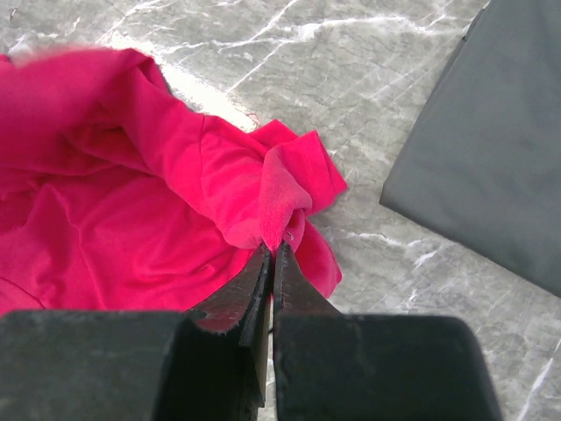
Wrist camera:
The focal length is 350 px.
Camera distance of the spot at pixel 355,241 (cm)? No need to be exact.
30
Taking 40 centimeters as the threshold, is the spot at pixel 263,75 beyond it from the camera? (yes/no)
no
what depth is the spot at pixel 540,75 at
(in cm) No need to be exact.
26
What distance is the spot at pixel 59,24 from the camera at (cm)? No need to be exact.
30
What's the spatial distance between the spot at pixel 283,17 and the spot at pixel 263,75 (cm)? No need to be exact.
5
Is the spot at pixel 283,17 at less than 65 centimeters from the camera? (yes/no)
yes
